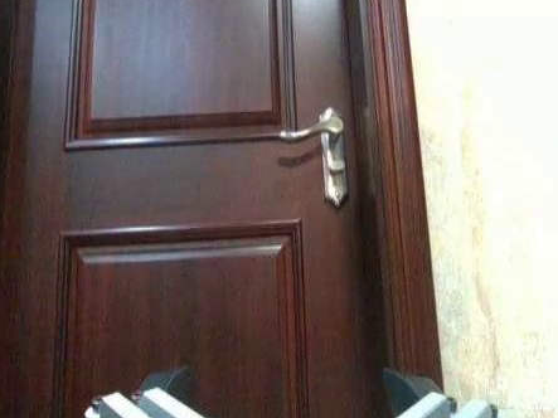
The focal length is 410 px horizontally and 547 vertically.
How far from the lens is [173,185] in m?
0.779

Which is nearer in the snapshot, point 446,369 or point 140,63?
point 446,369

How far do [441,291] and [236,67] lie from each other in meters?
0.499

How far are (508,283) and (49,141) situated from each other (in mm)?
839

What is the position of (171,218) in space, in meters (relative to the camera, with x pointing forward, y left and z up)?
(0.765, 0.200, -0.014)

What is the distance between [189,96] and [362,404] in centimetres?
54.4

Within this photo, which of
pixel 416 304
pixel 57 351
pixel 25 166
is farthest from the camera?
pixel 25 166

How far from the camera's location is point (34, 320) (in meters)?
0.712

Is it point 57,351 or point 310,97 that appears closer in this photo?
point 57,351

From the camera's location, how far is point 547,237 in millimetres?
689

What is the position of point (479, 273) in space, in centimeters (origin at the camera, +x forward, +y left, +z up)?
(67.3, -32.4, -7.9)

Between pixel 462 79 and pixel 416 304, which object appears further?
pixel 462 79

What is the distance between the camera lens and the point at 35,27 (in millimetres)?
835

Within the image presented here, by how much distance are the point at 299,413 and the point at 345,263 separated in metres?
0.219

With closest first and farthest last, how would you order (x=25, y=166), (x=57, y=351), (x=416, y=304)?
1. (x=416, y=304)
2. (x=57, y=351)
3. (x=25, y=166)

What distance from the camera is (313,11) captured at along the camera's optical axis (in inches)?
34.50

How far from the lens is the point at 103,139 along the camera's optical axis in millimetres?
791

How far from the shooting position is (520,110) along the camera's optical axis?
735 millimetres

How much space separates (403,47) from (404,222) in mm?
235

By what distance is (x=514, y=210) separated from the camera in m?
0.696

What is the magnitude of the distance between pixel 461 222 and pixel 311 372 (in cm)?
31.8

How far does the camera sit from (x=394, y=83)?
72.2cm

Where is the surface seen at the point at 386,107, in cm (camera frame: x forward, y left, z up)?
(71.8, -18.2, 12.8)
